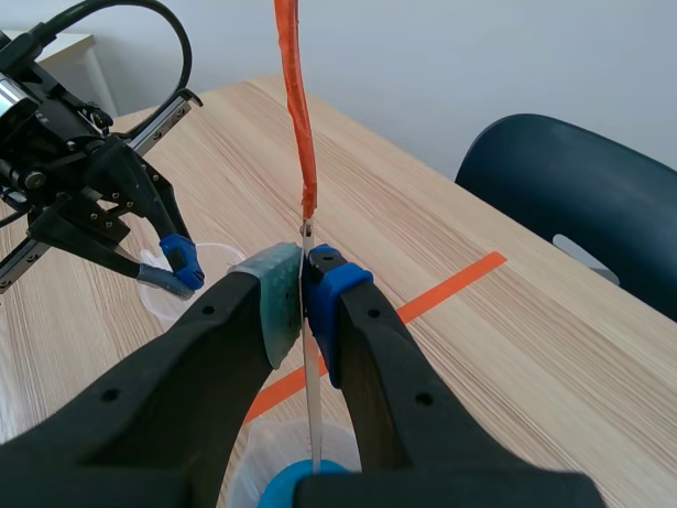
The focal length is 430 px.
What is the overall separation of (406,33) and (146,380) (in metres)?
1.095

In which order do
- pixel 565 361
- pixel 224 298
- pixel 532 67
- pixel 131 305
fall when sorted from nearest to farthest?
pixel 224 298 → pixel 565 361 → pixel 131 305 → pixel 532 67

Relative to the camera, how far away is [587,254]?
600mm

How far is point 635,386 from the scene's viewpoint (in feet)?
1.244

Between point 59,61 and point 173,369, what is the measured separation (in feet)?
4.798

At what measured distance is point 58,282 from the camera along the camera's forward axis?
520 millimetres

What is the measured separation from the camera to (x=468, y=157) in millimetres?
660

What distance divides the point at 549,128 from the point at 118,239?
0.544 metres

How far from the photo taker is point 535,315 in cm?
44.2

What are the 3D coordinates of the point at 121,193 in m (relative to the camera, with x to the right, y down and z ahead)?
(-0.134, -0.037, 0.267)

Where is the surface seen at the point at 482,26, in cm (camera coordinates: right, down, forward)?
(31.5, -49.6, 92.5)

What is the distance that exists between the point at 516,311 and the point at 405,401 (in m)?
0.423

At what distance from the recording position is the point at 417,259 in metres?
0.512

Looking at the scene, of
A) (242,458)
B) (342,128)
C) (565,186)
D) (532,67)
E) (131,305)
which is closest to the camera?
(242,458)

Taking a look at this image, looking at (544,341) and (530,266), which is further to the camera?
(530,266)

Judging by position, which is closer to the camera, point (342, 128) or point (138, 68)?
point (342, 128)

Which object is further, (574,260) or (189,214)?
(189,214)

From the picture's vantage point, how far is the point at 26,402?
406 mm

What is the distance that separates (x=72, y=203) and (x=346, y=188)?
0.413 m

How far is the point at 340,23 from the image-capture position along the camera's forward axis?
1041 mm

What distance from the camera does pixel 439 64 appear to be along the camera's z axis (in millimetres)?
1018

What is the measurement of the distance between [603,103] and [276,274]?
3.303 feet

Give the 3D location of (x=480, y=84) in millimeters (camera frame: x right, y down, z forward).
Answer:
(337, -402, 1009)
